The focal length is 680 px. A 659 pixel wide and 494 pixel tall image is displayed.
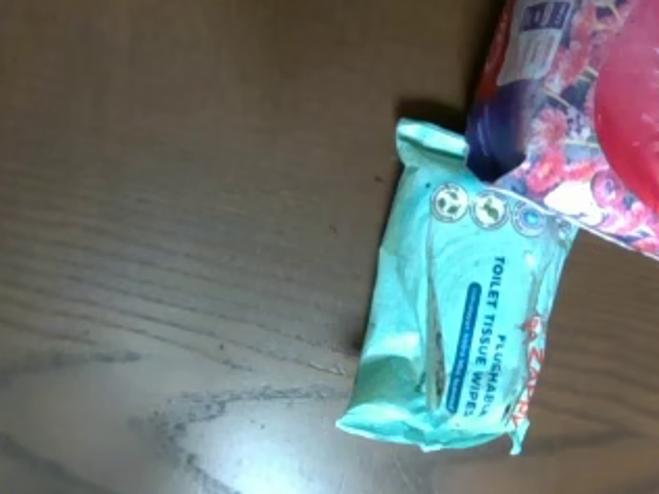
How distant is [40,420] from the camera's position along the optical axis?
11.13 inches

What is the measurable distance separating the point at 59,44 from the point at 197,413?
15.6 centimetres

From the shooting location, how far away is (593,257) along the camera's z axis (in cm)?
28.3

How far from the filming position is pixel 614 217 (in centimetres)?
21.2

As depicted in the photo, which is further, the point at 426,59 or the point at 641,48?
the point at 426,59

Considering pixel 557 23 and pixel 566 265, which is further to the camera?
pixel 566 265

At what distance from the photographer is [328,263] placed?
27.7 centimetres

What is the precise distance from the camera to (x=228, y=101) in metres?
0.264

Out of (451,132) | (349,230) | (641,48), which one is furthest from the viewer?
(349,230)

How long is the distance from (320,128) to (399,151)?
33mm

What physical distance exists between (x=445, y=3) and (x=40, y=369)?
0.716 ft

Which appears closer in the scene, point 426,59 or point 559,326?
point 426,59

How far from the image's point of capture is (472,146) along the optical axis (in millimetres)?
244

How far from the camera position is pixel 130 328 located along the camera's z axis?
0.278 metres

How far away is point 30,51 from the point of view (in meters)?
0.256

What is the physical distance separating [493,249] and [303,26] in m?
0.109

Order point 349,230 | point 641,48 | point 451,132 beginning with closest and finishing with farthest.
point 641,48 < point 451,132 < point 349,230

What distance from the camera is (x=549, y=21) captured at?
0.210 m

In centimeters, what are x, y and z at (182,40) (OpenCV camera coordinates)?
(-5.5, -7.7, 25.9)

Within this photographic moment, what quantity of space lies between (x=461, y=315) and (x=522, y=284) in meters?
0.025

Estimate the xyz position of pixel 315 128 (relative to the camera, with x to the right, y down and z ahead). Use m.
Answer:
(-0.005, -0.046, 0.267)

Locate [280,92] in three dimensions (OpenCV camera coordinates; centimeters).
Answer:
(-1.9, -5.9, 26.4)

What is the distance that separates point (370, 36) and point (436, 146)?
5.0cm
